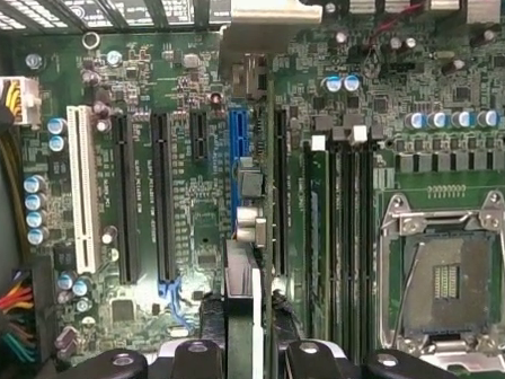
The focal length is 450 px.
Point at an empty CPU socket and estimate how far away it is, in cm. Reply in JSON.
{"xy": [448, 283], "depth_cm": 25.1}
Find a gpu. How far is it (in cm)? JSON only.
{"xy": [242, 287], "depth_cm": 13.5}
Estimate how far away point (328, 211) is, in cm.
24.2
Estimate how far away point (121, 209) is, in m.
0.24
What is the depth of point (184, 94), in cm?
23.6
